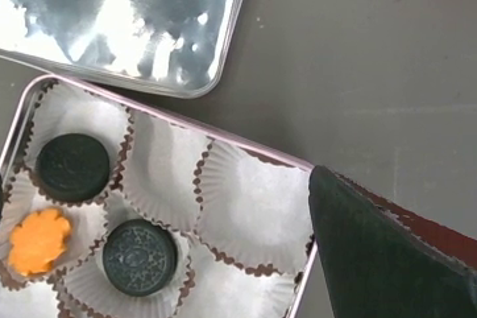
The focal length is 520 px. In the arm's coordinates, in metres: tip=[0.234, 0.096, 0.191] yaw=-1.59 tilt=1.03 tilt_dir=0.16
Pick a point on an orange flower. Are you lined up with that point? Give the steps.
Orange flower: pixel (38, 239)
Going straight down, the gripper lands at: (231, 176)
Error right in the image: about -0.121 m
Error up in the image: about -0.040 m
Image right, in the arm's axes = (cos(yaw), sin(yaw)) = (cos(-1.59), sin(-1.59)) = (-0.019, -1.000)
Image up, in the arm's axes = (-sin(yaw), cos(yaw)) = (1.000, -0.019)
Move = error right * image right + error up * image up = -0.121 * (-0.019, -1.000) + (-0.040) * (1.000, -0.019) = (-0.038, 0.122) m
Goal = tip + move = (0.234, 0.096) + (-0.038, 0.122) = (0.196, 0.218) m
Length of the move = sqrt((-0.038)^2 + 0.122^2) = 0.128 m
Lined up (within 0.02 m)? 0.128 >= 0.02, so no
